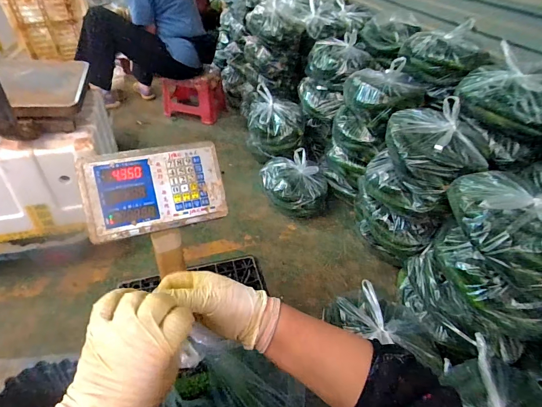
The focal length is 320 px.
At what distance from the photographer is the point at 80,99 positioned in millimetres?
949

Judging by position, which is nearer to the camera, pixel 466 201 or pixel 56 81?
pixel 466 201

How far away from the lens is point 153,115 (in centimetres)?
208.3

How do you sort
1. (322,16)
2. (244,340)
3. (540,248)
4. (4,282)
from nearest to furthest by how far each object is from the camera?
(244,340), (540,248), (4,282), (322,16)

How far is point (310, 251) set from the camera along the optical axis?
1243 millimetres

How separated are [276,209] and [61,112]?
2.701 feet

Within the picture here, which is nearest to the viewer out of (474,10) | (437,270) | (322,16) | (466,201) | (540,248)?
(540,248)

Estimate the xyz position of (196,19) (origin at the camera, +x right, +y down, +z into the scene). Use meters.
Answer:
(-0.398, -0.979, 1.723)

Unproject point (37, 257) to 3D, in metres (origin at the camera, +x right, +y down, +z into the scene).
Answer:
(-0.790, 0.182, 1.092)

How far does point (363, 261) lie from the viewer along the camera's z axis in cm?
126.7

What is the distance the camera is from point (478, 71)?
1.080 meters

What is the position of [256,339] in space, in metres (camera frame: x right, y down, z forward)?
(-0.016, 0.153, 0.364)

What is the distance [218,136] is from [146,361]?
184.1cm

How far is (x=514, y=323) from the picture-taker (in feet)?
2.721

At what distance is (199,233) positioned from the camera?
1.320 metres

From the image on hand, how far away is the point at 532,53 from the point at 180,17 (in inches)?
59.61

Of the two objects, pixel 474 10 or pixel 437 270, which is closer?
pixel 437 270

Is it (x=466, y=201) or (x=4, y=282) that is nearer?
(x=466, y=201)

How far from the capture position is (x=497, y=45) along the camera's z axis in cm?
105.0

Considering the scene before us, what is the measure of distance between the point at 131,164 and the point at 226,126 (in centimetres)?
148.8

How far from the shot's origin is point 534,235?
68.0 centimetres

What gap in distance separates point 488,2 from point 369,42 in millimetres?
464

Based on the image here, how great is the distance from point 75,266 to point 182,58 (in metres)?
1.238
